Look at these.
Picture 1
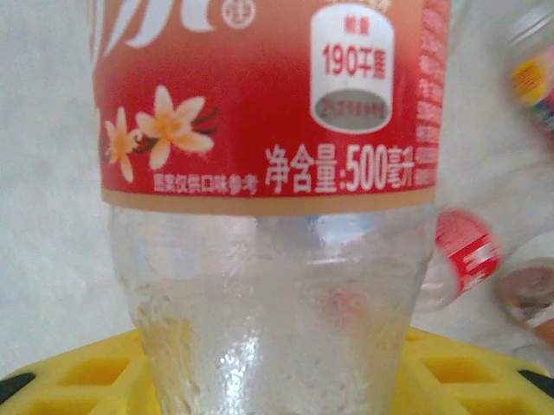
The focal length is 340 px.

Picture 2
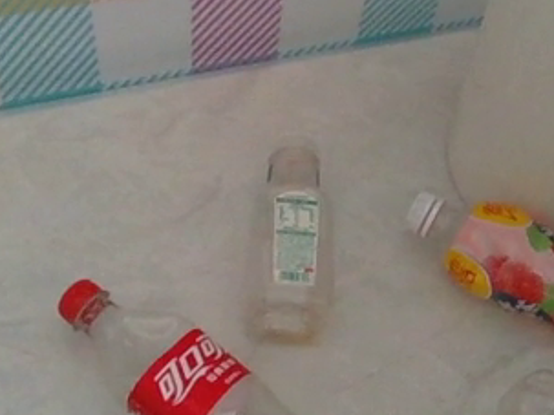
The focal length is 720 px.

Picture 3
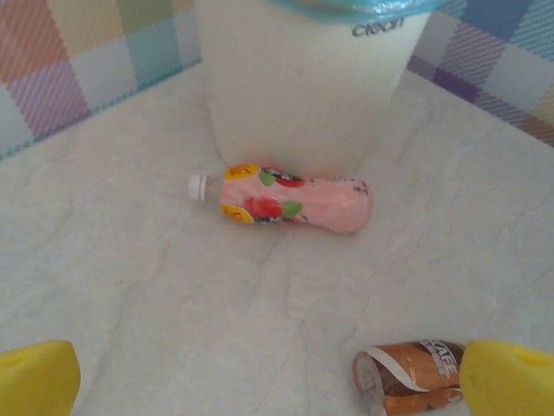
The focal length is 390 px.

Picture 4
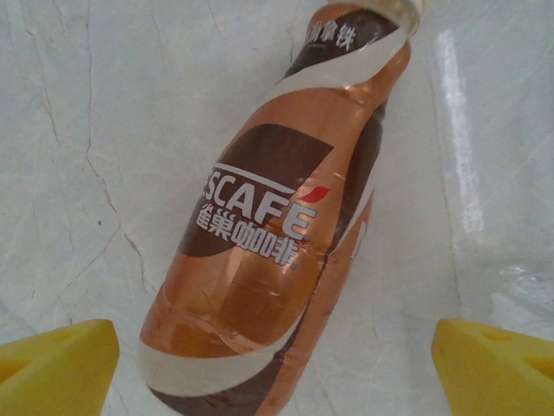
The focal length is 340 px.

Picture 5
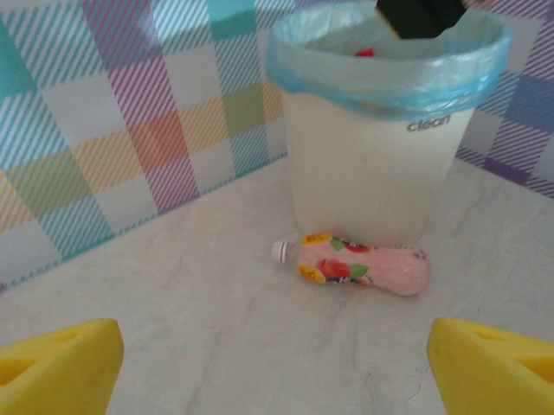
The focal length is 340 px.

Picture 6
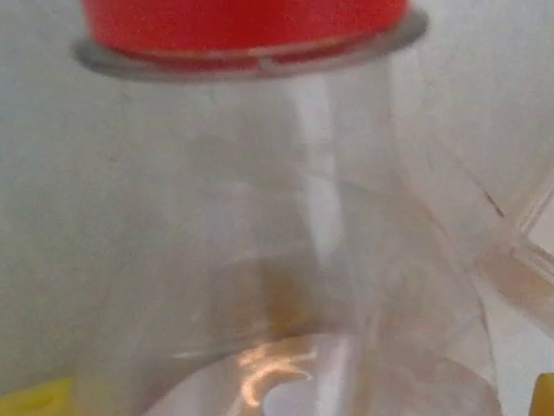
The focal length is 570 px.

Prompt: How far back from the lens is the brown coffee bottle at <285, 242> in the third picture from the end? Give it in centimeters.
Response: 9.4 centimeters.

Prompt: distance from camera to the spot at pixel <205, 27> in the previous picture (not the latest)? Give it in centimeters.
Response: It's roughly 53.1 centimeters from the lens.

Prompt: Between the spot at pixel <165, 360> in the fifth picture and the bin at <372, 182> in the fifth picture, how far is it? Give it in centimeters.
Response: About 33.7 centimeters apart.

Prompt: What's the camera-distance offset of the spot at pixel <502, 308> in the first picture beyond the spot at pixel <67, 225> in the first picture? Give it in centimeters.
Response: That's about 7.9 centimeters.

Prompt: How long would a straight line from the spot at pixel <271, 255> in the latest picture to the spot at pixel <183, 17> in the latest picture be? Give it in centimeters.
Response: About 4.0 centimeters, straight-line.

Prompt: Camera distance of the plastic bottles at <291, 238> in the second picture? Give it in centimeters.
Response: I'd say 48.3 centimeters.

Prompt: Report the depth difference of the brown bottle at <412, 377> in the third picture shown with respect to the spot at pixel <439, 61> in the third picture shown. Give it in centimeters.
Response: Close to -40.7 centimeters.

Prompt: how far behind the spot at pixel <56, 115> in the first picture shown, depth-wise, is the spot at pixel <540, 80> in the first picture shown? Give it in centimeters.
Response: Close to 7.0 centimeters.

